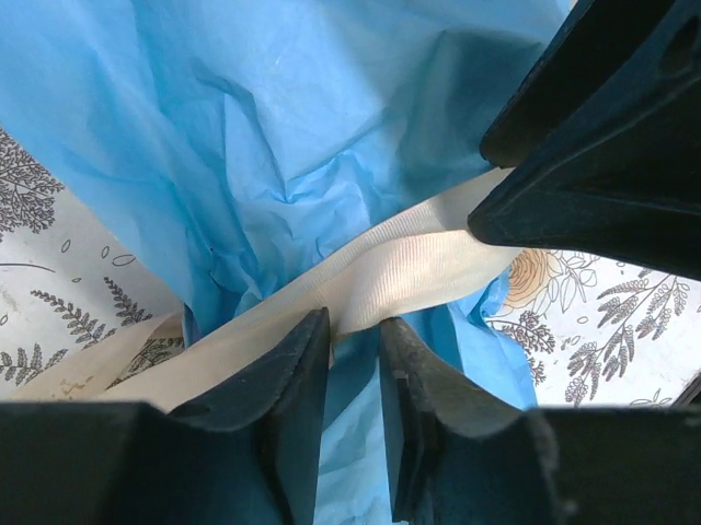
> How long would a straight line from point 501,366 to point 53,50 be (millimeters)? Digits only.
162
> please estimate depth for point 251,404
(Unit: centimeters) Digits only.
8
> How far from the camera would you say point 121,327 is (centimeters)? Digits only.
19
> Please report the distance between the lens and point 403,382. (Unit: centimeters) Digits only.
9
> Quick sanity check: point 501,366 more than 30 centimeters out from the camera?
No.
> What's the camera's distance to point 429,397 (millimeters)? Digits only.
80
